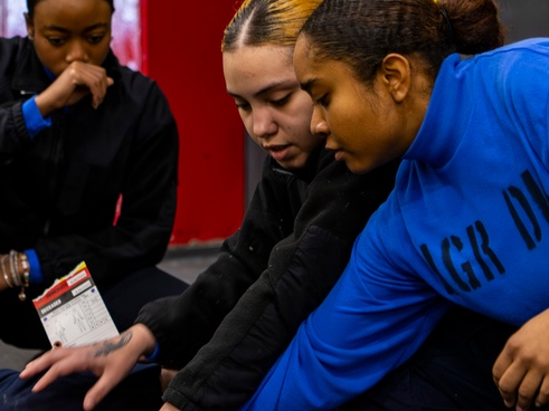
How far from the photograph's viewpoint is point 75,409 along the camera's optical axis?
1.75m

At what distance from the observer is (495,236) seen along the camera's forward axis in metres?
1.43

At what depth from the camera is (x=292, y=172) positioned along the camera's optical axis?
1.80 m

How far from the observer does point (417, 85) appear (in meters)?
1.45

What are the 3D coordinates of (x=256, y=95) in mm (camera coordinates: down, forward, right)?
(-171, 1697, -27)

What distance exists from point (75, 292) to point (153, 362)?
0.62ft

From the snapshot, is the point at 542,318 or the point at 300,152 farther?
the point at 300,152

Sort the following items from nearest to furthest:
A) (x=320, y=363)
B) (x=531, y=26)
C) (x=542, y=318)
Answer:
(x=542, y=318) → (x=320, y=363) → (x=531, y=26)

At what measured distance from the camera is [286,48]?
1.68 metres

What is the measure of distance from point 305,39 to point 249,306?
1.40 feet

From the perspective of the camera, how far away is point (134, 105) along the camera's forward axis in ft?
7.94

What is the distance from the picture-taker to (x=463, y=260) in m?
1.45

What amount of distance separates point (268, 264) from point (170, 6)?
2.73 m

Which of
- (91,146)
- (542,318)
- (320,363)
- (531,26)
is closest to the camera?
(542,318)

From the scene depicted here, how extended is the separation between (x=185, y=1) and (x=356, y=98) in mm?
3005

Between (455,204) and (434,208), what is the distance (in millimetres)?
34

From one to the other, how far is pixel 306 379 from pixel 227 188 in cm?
296

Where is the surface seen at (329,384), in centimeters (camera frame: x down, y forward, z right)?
(27, 160, 8)

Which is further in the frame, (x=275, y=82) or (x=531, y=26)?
(x=531, y=26)

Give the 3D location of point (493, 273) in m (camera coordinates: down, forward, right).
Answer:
(0.09, 1.43, 0.29)

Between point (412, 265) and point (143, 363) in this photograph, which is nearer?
point (412, 265)

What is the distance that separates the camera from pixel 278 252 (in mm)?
1689

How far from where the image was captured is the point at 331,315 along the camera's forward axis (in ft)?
5.23
